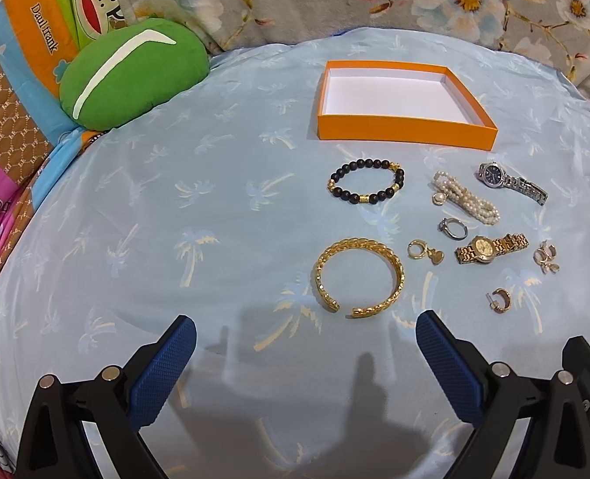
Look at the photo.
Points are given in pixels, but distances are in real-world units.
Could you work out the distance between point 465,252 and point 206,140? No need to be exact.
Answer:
32 cm
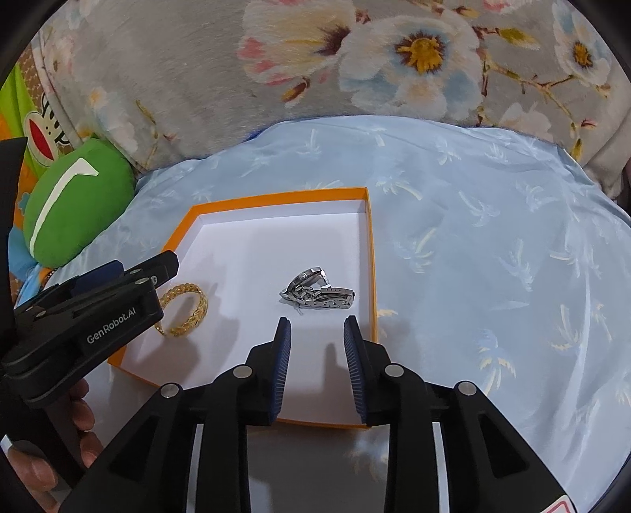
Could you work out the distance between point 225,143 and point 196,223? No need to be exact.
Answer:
21 cm
